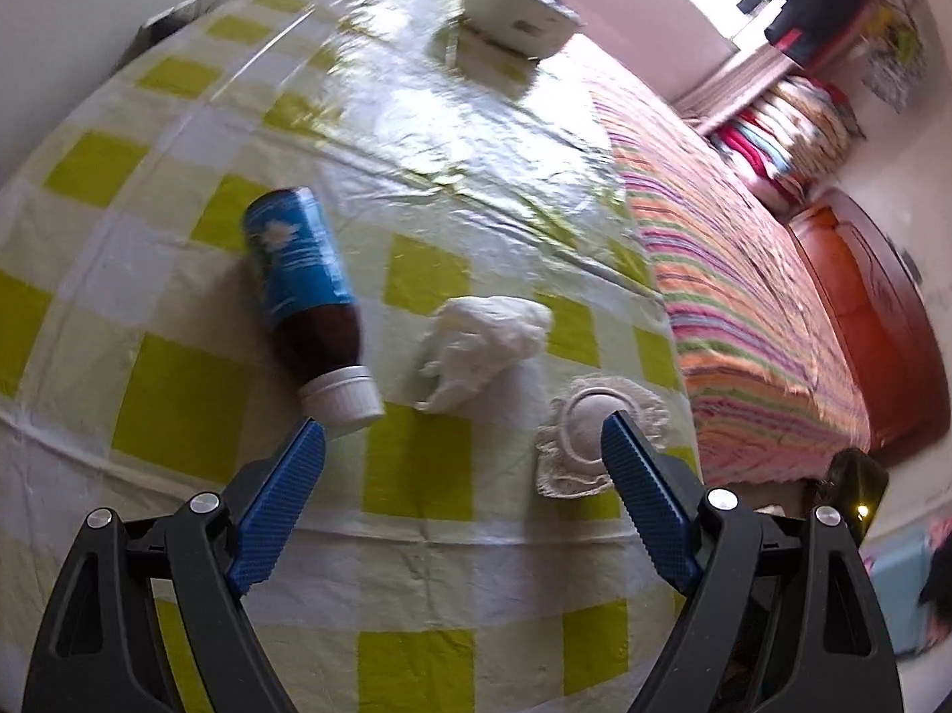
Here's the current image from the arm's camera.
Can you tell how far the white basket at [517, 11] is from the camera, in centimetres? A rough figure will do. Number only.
53
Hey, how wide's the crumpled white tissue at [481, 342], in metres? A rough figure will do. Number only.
0.05
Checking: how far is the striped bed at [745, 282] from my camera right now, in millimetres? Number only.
629
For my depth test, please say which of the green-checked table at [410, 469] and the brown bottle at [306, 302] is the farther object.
green-checked table
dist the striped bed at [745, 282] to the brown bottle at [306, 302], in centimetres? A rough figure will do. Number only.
75
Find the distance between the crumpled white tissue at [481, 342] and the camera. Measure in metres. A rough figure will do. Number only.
0.20
